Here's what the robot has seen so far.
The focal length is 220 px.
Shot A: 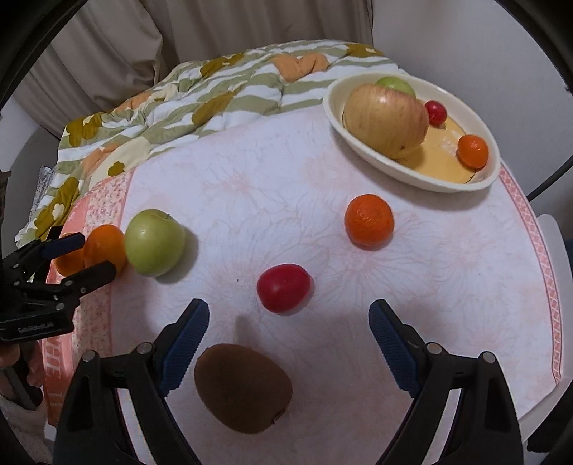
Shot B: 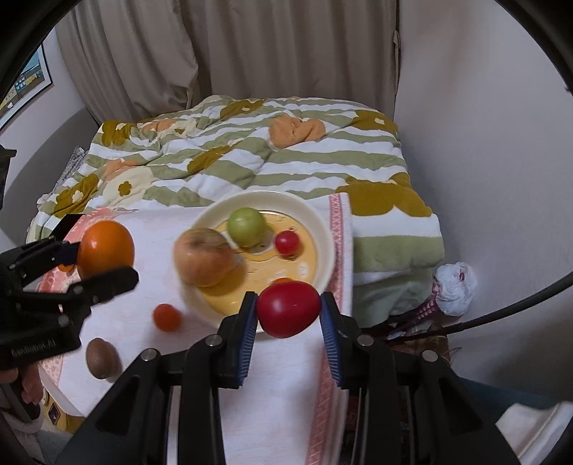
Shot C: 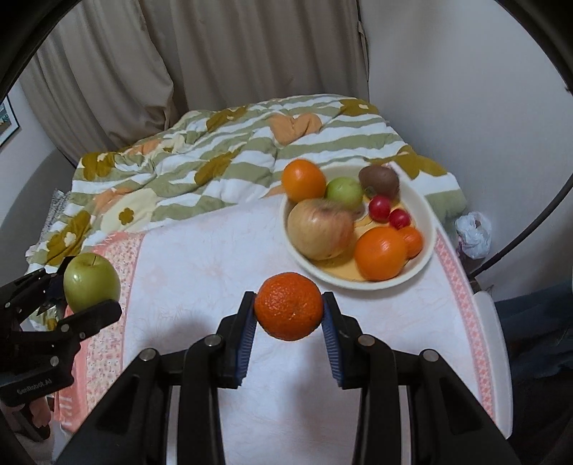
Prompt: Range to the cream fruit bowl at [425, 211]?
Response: Looks like 24.3 cm.

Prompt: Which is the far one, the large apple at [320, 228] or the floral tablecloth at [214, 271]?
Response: The floral tablecloth lies farther out.

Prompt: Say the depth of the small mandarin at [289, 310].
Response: Depth: 9.9 cm.

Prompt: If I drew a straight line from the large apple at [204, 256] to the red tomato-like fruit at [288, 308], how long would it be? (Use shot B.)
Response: ~14.4 cm

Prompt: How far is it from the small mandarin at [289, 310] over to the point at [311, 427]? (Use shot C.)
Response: My estimate is 16.3 cm.

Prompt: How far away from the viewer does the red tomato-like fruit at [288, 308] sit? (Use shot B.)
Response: I'd say 10.3 cm.

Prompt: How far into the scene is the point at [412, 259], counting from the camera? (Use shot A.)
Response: That's 14.5 cm.

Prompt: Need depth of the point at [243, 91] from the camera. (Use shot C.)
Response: About 107.3 cm.

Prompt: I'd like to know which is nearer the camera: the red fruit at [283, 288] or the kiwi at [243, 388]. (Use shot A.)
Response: The closer one is the kiwi.

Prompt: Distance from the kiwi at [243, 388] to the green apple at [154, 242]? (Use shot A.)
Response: Best guess: 11.3 cm.

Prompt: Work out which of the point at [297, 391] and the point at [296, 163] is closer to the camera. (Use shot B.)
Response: Pretty sure it's the point at [297, 391].

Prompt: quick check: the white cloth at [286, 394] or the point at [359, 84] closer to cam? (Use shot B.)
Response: It's the white cloth at [286, 394].

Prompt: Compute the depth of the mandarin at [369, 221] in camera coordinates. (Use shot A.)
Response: I'd estimate 13.4 cm.

